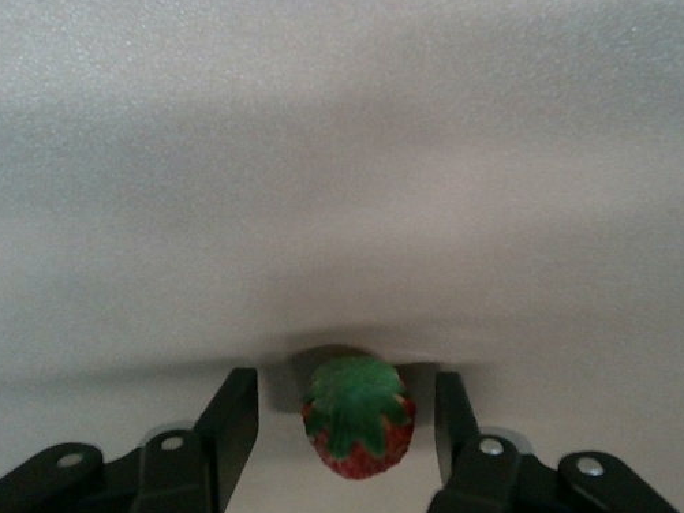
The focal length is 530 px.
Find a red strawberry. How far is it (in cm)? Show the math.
Position in the image: (361, 409)
Opposite edges: (330, 360), (385, 470)
Size in the image = sqrt((385 - 330)^2 + (470 - 360)^2) = 123 px
Actual size: about 3.2 cm
Distance = focal length * actual size / size in the image = 530 * 3.2 / 123 = 13.8 cm
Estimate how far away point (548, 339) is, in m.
0.153
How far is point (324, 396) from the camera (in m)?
0.139
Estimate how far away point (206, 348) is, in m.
0.157
